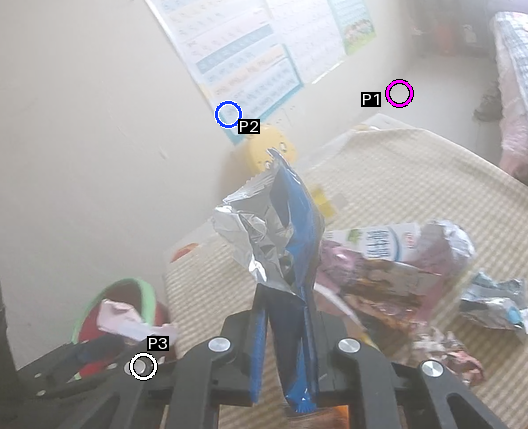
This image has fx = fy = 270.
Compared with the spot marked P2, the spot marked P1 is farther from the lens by sixty-three centimetres.
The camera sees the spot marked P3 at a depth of seven centimetres.
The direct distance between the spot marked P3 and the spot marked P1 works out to one hundred seventy-eight centimetres.
